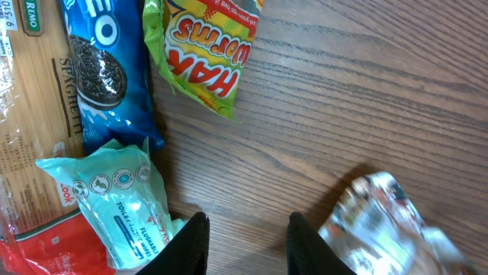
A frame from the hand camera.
Gripper needs to line up with the Oreo pack seen at [104, 27]. Right or left?
Answer: Left.
Will a move to the left bring the gripper farther from the teal wipes pack seen at [110, 178]? True or false?
Answer: False.
In the picture, does the path from the teal wipes pack seen at [110, 178] to the Oreo pack seen at [104, 27] go down or up?
Answer: Up.
